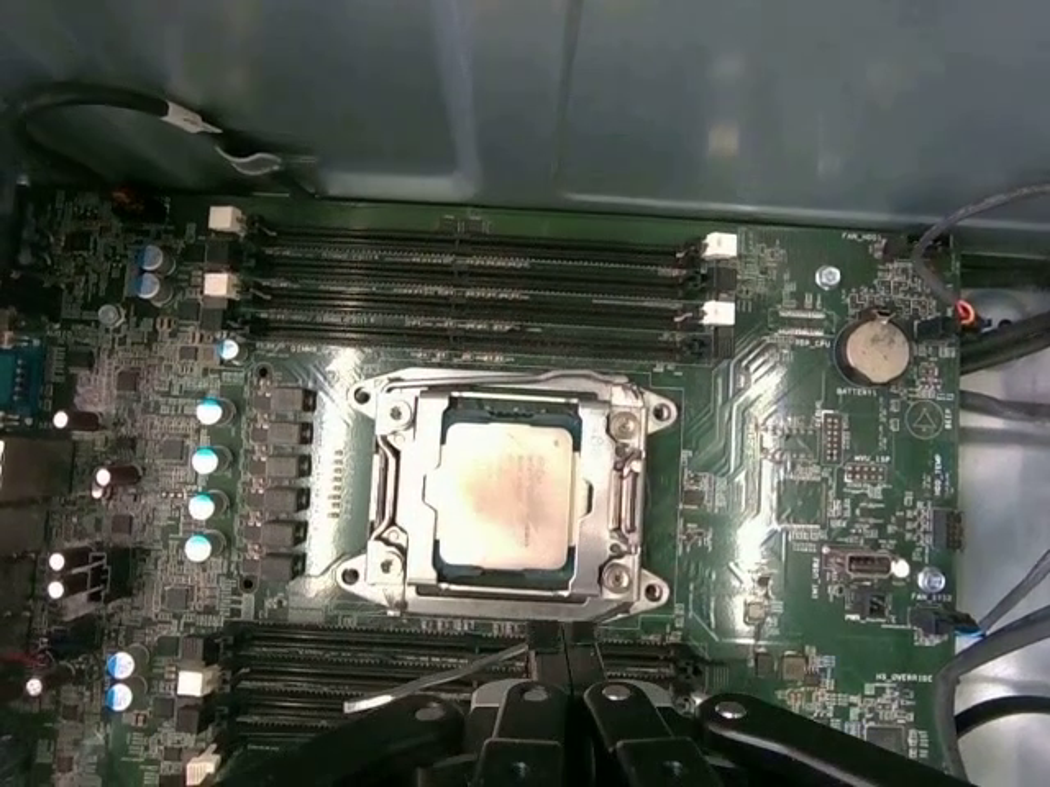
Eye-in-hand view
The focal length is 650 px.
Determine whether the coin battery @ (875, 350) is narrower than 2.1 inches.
Yes

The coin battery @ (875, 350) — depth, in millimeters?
Approximately 201 millimeters

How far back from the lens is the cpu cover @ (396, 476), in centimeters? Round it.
Approximately 20 centimeters

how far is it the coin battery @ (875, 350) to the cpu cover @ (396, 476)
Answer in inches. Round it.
Approximately 6 inches

